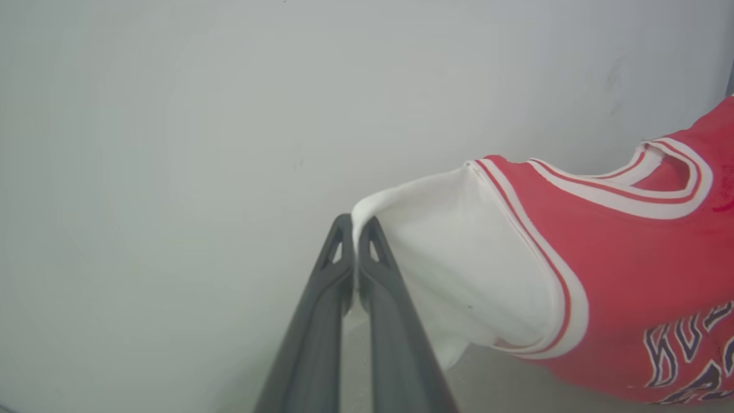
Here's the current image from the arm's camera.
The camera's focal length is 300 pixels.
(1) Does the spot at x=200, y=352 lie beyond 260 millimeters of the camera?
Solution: yes
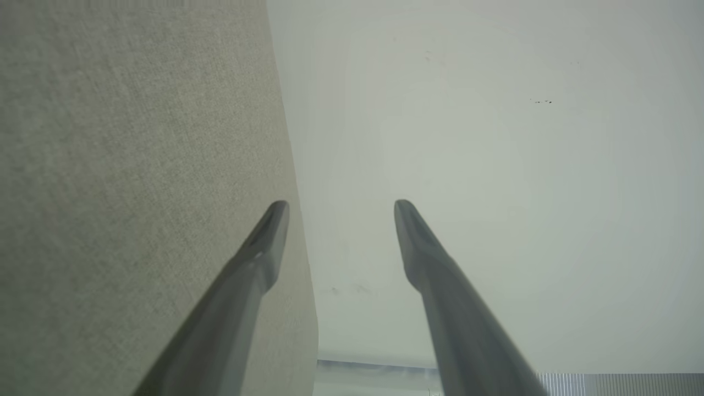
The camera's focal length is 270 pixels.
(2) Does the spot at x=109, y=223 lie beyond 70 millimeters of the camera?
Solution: yes
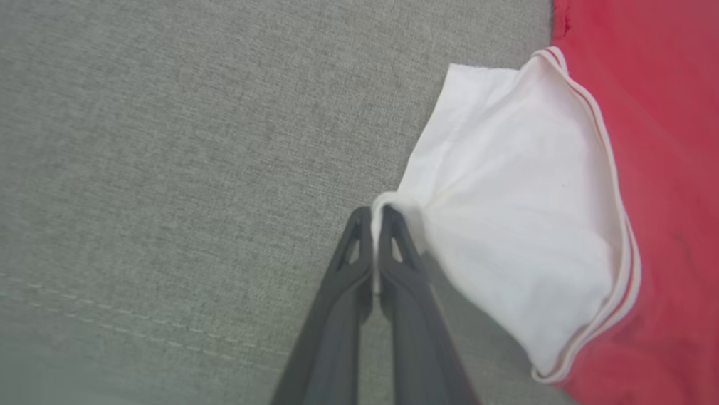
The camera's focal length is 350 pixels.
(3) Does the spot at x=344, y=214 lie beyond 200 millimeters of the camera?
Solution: no
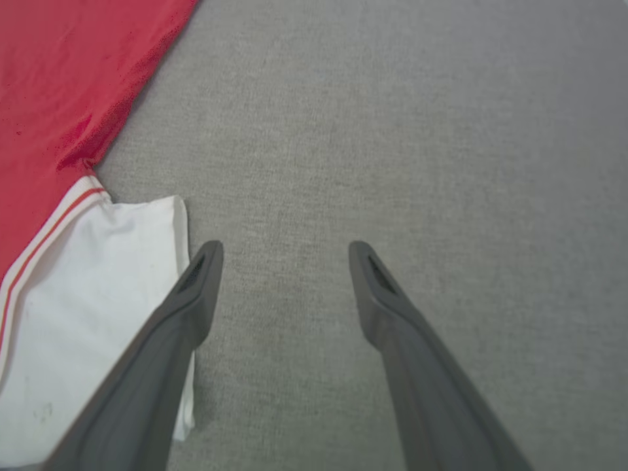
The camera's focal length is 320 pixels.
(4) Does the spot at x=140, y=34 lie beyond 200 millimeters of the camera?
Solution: yes
